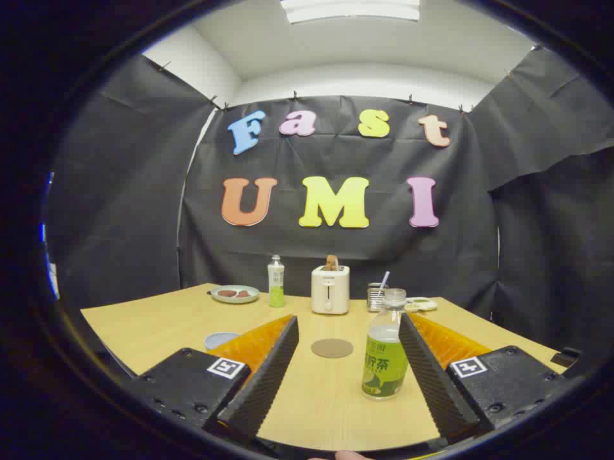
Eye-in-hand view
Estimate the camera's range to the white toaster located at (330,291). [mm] The camera is 635 mm from the white toaster located at (330,291).
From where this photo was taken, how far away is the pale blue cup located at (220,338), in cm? Its depth is about 27.5 cm.
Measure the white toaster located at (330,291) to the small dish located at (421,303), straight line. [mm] Around 344 mm.
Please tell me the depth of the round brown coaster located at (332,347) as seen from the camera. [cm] That's 38.2 cm.
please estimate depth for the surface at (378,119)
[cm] 99.7 cm.
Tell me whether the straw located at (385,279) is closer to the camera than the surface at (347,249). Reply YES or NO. YES
